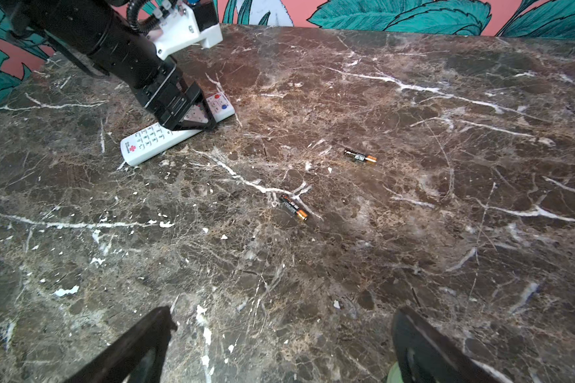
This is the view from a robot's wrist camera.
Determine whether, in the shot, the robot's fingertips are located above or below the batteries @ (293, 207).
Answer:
below
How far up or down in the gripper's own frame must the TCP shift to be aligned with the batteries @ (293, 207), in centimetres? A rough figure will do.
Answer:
5 cm down
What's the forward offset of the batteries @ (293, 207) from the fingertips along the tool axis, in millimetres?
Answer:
approx. 177 mm
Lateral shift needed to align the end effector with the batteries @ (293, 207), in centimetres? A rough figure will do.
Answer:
2 cm right
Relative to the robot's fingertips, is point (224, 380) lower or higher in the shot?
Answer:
lower
